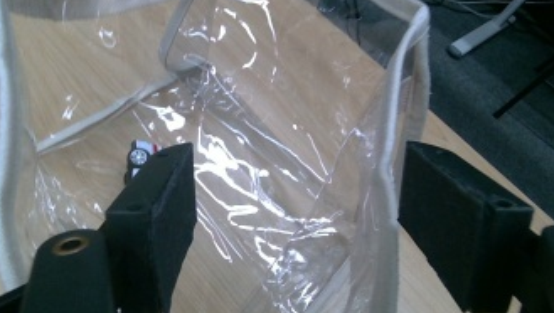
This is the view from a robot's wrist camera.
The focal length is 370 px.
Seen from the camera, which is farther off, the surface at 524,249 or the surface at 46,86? the surface at 46,86
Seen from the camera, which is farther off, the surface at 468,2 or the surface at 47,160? the surface at 468,2
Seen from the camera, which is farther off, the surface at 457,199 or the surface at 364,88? the surface at 364,88
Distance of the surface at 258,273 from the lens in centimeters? 29.0 cm
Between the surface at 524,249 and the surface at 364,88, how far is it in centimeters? 35.9 cm
